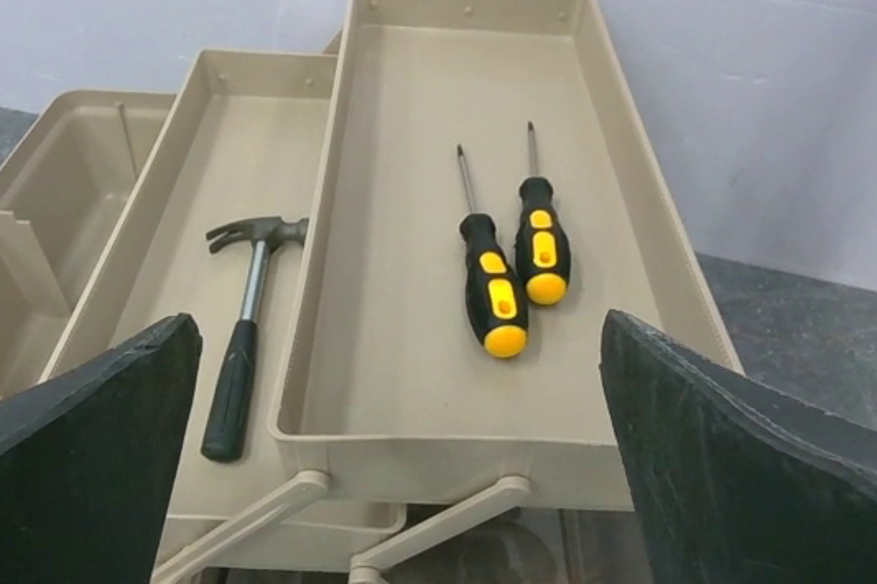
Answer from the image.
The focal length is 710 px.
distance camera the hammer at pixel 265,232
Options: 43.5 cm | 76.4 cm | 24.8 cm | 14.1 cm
43.5 cm
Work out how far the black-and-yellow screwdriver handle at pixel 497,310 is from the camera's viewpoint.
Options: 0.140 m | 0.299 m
0.299 m
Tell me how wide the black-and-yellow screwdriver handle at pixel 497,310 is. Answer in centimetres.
2.3 cm
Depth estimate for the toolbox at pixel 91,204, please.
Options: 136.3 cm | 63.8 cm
63.8 cm
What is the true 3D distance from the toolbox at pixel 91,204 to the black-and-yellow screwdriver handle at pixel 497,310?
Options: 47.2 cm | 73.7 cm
47.2 cm
